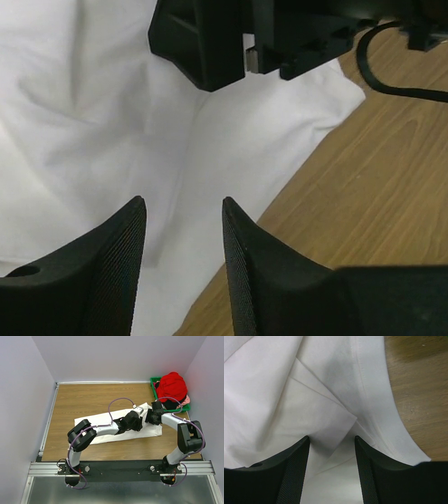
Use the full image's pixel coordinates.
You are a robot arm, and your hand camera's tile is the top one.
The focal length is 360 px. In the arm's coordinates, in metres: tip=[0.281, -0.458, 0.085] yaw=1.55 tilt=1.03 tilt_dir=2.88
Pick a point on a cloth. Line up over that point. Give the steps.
Cloth: at (40, 101)
Where the gripper would land: (146, 203)
Gap right in the image ≈ -0.059 m
Gap up in the image ≈ 0.051 m
Image right, in the arm's axes = (cos(yaw), sin(yaw)) = (cos(1.55), sin(1.55)) = (0.021, 1.000)
Image up, in the arm's axes = (-sin(yaw), cos(yaw)) = (-1.000, 0.021)
Move = gap right × image right + gap up × image up = -0.059 × (0.021, 1.000) + 0.051 × (-1.000, 0.021) = (-0.052, -0.058) m
New position = tip + move = (0.281, -0.458) + (-0.052, -0.058) = (0.229, -0.516) m
Length of the move = √((-0.052)² + (-0.058)²) = 0.078 m
Already lined up (within 0.02 m)? 0.078 ≥ 0.02, so no
